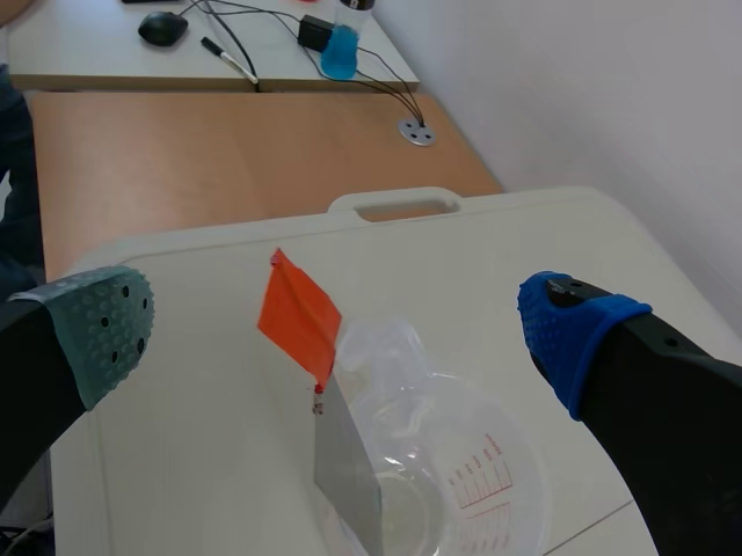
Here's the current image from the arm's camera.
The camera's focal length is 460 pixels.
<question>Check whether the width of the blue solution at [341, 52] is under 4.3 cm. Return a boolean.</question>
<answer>False</answer>
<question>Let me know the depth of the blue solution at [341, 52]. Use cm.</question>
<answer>83.4 cm.</answer>
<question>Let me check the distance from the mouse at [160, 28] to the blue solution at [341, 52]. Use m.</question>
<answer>0.307 m.</answer>
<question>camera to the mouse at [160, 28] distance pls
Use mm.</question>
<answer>745 mm.</answer>
